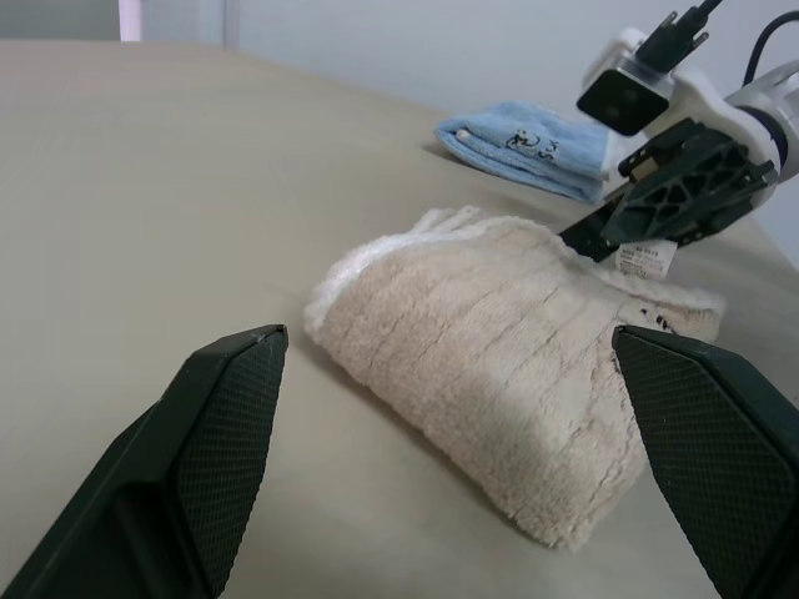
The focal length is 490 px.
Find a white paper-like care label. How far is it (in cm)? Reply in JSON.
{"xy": [642, 258], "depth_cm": 24.1}
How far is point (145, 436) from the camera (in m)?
0.063
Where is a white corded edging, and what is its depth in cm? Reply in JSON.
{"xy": [353, 261], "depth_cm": 17.1}
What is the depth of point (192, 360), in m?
0.077
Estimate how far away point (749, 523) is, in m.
0.064
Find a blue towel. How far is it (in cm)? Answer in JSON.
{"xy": [519, 142], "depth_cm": 41.6}
